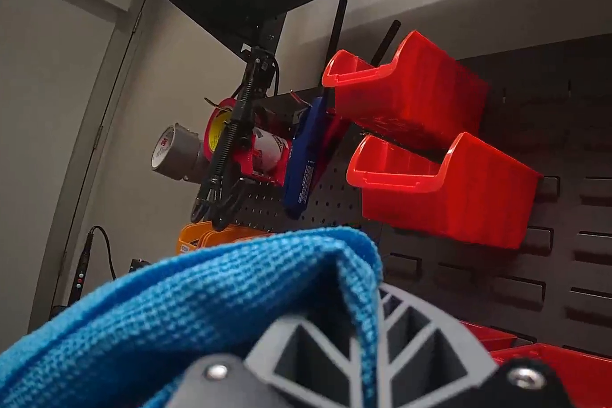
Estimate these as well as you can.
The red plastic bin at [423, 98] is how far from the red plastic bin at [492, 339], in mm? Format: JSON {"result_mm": 227}
